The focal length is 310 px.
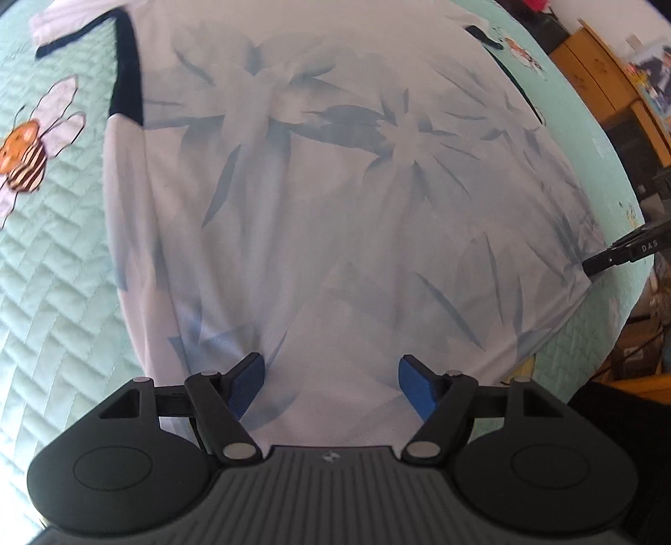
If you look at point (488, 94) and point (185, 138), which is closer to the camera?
point (185, 138)

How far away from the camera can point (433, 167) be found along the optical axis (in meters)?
0.20

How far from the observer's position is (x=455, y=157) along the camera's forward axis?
0.22 metres

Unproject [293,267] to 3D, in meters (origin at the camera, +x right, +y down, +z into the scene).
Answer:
(-0.019, -0.007, 0.152)

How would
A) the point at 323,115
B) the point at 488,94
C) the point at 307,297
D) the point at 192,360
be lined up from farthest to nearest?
the point at 488,94, the point at 323,115, the point at 307,297, the point at 192,360

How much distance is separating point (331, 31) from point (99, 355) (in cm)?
30.6

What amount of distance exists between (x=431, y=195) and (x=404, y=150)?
3.8 centimetres

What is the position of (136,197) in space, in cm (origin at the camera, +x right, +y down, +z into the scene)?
(-10.0, -4.4, 13.3)

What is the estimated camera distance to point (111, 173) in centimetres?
13.0

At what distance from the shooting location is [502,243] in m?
0.21

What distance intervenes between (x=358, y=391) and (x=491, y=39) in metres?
0.64

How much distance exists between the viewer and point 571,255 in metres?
0.25

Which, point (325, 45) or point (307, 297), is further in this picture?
point (325, 45)

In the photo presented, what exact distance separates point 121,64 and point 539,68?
29.53 inches

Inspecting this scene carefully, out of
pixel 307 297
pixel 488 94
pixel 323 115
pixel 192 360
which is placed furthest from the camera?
pixel 488 94

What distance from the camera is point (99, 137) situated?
13.1 centimetres

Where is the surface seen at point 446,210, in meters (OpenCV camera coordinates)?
(0.078, -0.049, 0.197)

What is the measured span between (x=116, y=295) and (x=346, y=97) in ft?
0.64

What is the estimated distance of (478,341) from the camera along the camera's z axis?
0.587ft

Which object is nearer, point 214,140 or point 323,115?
point 214,140

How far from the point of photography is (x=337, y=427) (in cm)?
13.8

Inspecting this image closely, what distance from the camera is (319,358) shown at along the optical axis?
145mm

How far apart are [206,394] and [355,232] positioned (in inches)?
4.57
